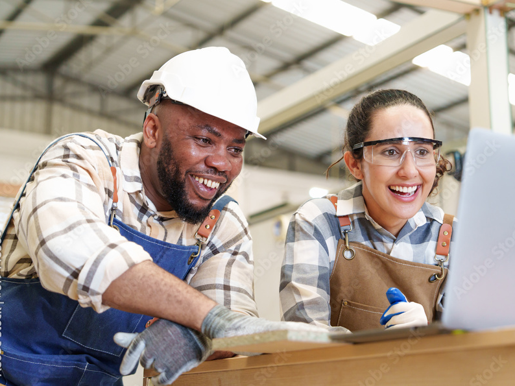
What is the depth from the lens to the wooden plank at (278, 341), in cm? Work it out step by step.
Edge pixels: (211, 348), (329, 336)
Actual size across the view ~ 20.6 cm
Size in the image = sqrt((329 - 211)**2 + (348 - 336)**2) = 119 px
Focal length ~ 580 px
Depth = focal length * actual size / size in the image = 580 * 20.6 / 119 = 100.4 cm
